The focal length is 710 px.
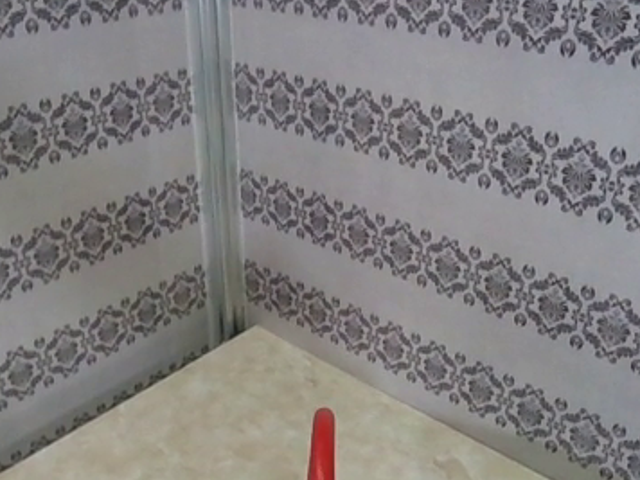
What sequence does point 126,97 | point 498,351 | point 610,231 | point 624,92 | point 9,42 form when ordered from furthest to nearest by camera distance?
point 126,97 → point 498,351 → point 9,42 → point 610,231 → point 624,92

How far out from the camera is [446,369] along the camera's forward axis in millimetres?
803

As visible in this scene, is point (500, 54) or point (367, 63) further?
point (367, 63)

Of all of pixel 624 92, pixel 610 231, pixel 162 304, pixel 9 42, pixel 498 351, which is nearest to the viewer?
pixel 624 92

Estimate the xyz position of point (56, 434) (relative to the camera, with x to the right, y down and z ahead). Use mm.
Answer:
(-329, 242, 864)

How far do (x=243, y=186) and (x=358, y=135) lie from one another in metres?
0.214

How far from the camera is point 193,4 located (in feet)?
2.695

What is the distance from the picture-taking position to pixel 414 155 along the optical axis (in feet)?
2.417

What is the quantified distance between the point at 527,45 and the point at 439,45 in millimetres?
89

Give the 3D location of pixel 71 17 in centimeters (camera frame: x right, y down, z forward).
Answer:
(-25.2, -22.5, 72.0)

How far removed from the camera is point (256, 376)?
0.911 m

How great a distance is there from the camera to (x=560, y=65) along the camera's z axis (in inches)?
23.89

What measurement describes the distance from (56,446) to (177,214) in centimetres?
31.6

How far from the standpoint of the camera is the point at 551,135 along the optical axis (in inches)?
24.92

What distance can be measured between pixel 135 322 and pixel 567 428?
0.538m

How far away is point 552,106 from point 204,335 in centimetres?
59.9

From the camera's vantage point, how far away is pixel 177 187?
898 millimetres

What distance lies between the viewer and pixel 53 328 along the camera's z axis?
2.688 feet

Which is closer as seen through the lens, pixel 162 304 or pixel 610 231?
pixel 610 231

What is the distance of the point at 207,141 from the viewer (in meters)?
0.897

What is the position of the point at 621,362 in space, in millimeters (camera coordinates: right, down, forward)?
(281, 115, 658)

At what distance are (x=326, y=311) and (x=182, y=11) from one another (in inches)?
15.74

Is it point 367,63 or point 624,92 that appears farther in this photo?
point 367,63
